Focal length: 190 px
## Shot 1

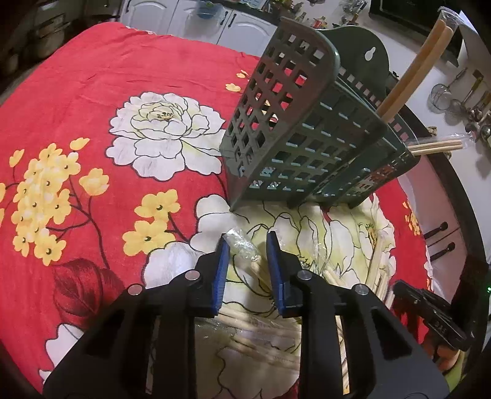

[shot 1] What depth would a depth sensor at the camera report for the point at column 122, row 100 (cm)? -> 13.8
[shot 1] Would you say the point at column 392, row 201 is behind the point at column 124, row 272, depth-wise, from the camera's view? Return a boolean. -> True
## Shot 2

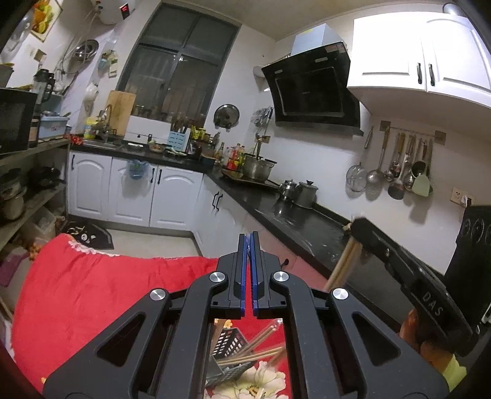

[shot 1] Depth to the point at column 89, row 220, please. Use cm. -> 8.6
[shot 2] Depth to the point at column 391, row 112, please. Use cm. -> 75.2
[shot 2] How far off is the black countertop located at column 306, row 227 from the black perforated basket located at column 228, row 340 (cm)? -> 63.1
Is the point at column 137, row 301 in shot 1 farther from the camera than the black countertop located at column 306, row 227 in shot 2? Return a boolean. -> False
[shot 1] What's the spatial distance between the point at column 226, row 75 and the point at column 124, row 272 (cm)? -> 27.2
